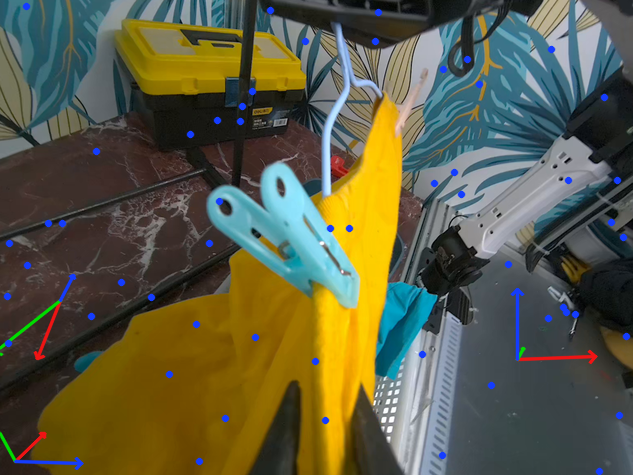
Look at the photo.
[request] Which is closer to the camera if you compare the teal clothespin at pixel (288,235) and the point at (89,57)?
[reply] I'd say the teal clothespin at pixel (288,235).
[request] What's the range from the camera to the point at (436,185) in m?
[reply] It's 0.787 m away.
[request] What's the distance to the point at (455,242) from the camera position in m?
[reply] Depth: 0.473 m.
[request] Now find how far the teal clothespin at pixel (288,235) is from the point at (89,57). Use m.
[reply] 0.708 m or so.
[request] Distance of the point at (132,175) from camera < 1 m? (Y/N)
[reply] Y
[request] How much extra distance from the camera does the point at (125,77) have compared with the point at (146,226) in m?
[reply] I'd say 0.133 m.
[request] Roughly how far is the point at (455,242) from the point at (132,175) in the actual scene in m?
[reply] Somewhere around 0.611 m.
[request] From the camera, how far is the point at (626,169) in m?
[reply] Close to 0.329 m.
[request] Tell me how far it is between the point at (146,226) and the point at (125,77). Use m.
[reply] Estimated: 0.366 m.
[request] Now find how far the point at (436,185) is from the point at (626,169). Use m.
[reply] Somewhere around 0.464 m.
